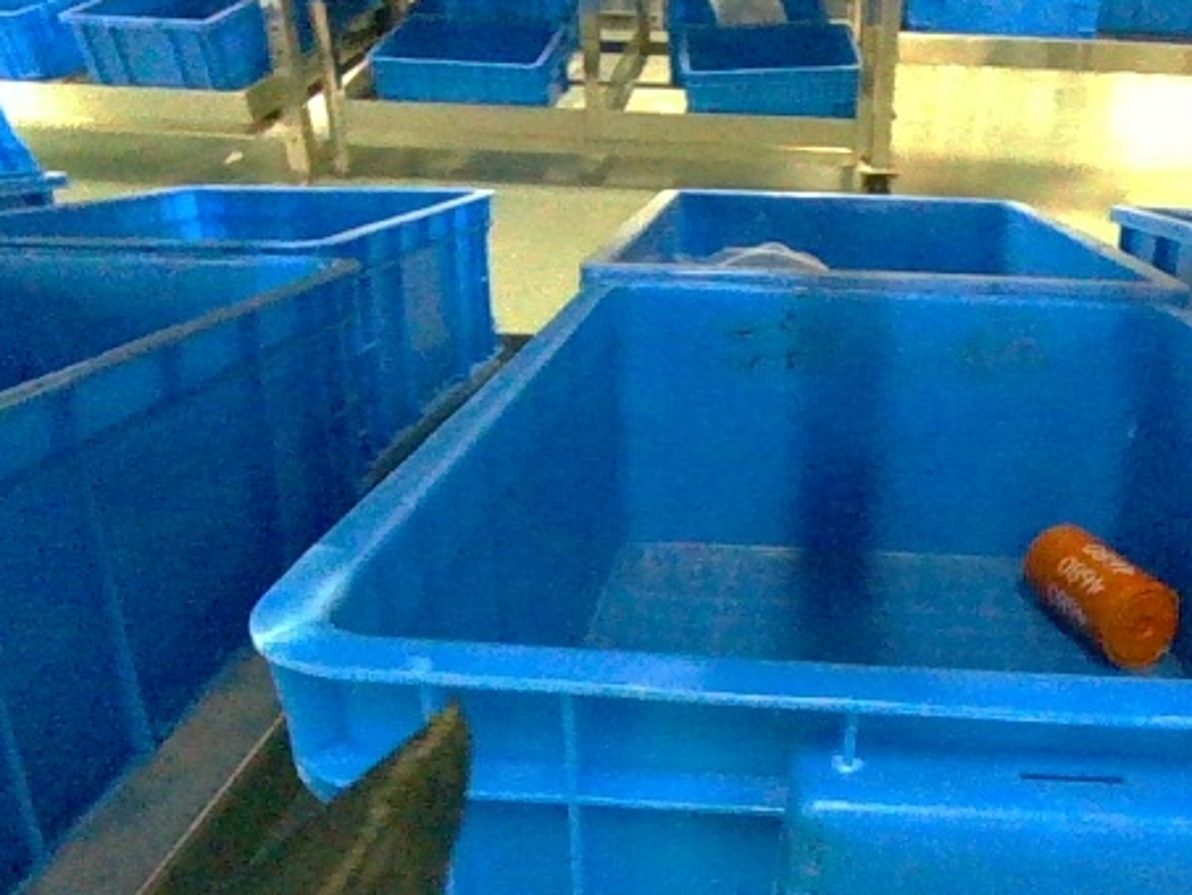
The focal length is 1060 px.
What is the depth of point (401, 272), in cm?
77.7
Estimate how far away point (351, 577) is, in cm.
22.7
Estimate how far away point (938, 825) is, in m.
0.184
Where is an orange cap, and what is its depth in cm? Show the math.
Location: (1101, 593)
Opposite edges: (1030, 550), (1169, 644)
Apparent size = sqrt((1169 - 1030)^2 + (644 - 550)^2) = 168 px
Actual size ≈ 8.7 cm
Depth = focal length * actual size / apparent size = 1060 * 8.7 / 168 = 54.9 cm
